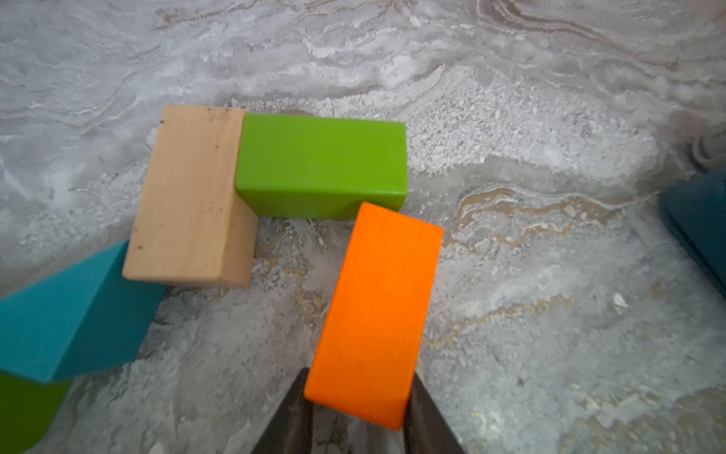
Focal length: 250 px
Tell me the up/down offset of the orange block @ <376, 314> relative to the end effector's line of sight in the wrist image. Use a full sentence. In the wrist camera image, the vertical offset of the orange block @ <376, 314> from the gripper's pointing line is 3.4 cm up.
how far left-right is the orange block @ <376, 314> relative to the hand
Use a full sentence. The left/right gap between the gripper fingers and the orange block @ <376, 314> measures 0.6 cm right.
